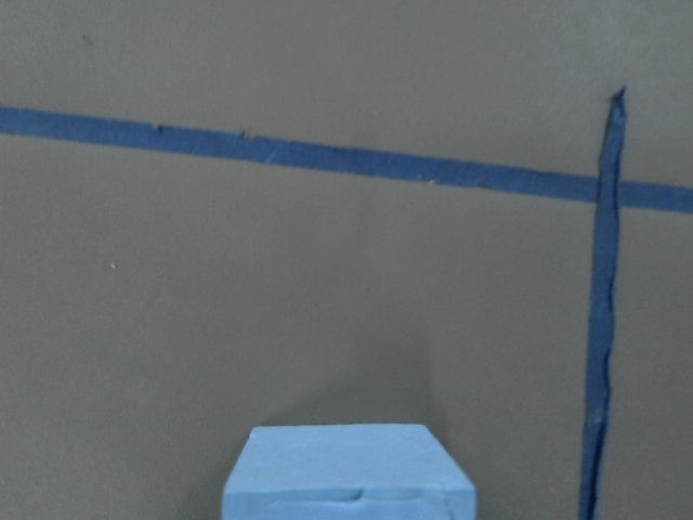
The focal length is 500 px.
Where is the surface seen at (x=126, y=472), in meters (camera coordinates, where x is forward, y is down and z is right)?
(0.174, 0.073, -0.077)

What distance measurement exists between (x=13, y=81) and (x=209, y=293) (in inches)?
4.13

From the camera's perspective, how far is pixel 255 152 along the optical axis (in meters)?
0.184

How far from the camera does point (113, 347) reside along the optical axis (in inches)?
6.97

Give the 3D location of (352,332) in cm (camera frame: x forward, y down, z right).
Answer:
(18.1, 2.5, 0.2)

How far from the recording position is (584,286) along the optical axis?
18.7 centimetres

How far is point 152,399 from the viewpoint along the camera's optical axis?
0.176m

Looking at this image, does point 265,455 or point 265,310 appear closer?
point 265,455

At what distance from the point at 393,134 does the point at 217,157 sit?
2.57 inches

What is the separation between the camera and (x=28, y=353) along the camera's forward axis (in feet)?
0.576

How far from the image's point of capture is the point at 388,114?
187 millimetres

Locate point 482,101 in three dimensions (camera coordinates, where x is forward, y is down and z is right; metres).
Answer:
(0.189, -0.061, 0.051)

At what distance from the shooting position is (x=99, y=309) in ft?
0.583

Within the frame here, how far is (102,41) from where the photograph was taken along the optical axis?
0.184 metres

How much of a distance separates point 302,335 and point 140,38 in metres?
0.124

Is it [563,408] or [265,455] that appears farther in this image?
[563,408]

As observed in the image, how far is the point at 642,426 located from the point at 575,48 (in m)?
0.144

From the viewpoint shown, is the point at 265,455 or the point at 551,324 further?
the point at 551,324

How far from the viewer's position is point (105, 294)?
178 mm

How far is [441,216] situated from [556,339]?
0.203ft
